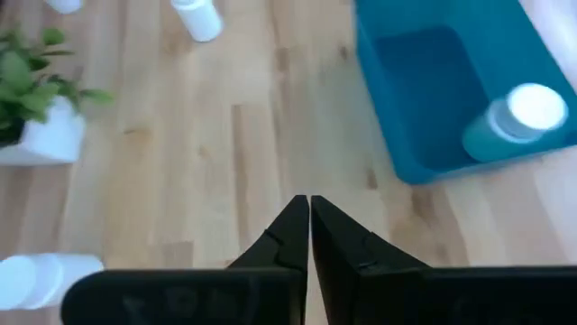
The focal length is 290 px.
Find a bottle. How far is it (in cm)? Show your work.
Pixel: (527, 114)
Edges: (498, 99), (527, 145)
Size in the image = √((527 - 498)² + (145 - 99)²) = 54 px
Real size ≈ 3.9 cm
Depth = focal length × real size / size in the image = 290 × 3.9 / 54 = 20.9 cm
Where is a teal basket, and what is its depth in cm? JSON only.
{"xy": [449, 51], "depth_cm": 30.3}
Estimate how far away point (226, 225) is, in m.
0.272
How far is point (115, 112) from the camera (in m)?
0.328
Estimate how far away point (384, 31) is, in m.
0.312
